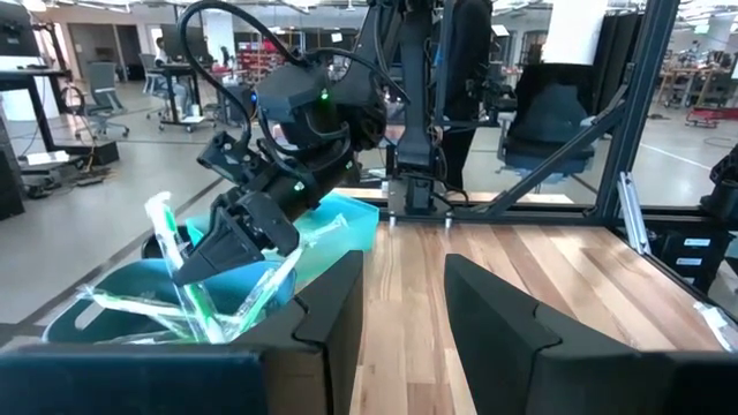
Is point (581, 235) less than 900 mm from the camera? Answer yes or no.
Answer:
yes
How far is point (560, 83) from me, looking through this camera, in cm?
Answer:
About 261.2 cm.
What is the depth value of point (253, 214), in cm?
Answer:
It's 29.4 cm away.
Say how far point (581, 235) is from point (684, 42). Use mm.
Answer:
Around 5642 mm, point to point.
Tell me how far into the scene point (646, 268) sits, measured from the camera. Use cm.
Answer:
Close to 58.5 cm.
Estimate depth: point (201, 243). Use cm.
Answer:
I'd estimate 34.2 cm.
